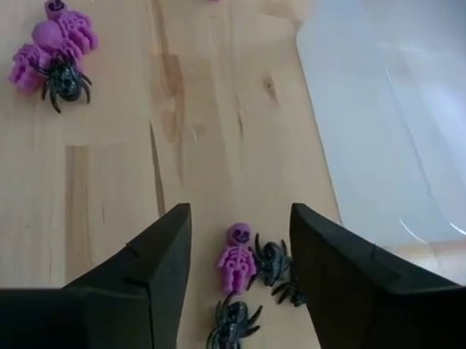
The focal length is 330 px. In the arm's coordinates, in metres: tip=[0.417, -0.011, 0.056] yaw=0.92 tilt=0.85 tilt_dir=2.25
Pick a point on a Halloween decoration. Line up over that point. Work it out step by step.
Halloween decoration: pixel (236, 257)
Spot straight below the gripper: (203, 259)
Offset right in the picture ≈ 0.014 m
Offset up in the picture ≈ 0.001 m
Picture right, in the arm's axes = (cos(yaw), sin(yaw)) = (cos(0.92), sin(0.92)) = (0.606, 0.796)
Picture up, in the arm's axes = (-sin(yaw), cos(yaw)) = (-0.796, 0.606)
Move = offset right × picture right + offset up × picture up = 0.014 × (0.606, 0.796) + 0.001 × (-0.796, 0.606) = (0.008, 0.012) m
Target = tip + move = (0.417, -0.011) + (0.008, 0.012) = (0.425, 0.001) m
Length of the move = √(0.008² + 0.012²) = 0.014 m
Already lined up (within 0.02 m)? 0.014 < 0.02, so yes
